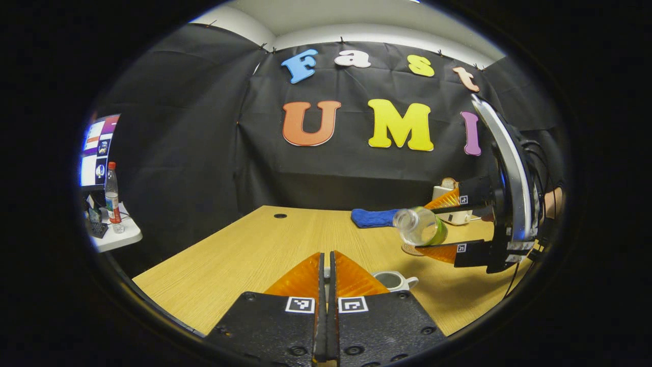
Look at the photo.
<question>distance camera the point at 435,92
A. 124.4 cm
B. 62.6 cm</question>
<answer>B</answer>
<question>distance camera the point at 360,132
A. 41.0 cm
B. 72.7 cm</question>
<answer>B</answer>
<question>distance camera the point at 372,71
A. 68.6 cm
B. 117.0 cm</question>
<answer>A</answer>
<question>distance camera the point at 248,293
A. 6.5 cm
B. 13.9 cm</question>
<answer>A</answer>
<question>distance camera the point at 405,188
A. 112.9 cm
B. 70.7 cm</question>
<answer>B</answer>
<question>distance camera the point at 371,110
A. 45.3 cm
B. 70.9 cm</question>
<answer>B</answer>
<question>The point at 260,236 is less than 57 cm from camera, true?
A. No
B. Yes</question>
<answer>B</answer>
